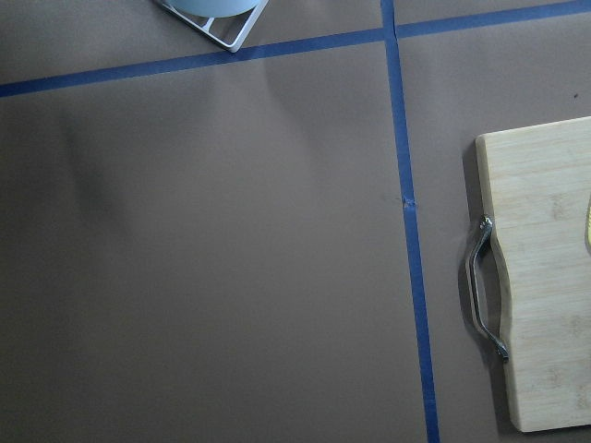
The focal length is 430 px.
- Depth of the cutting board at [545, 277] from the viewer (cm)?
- 32.6 cm.
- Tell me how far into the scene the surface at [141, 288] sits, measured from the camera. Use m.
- 0.353 m.
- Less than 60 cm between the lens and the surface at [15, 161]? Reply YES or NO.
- YES.
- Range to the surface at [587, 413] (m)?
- 0.331 m.
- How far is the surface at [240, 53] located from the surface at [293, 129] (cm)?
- 7.3 cm.
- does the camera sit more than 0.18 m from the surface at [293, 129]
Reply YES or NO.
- YES.
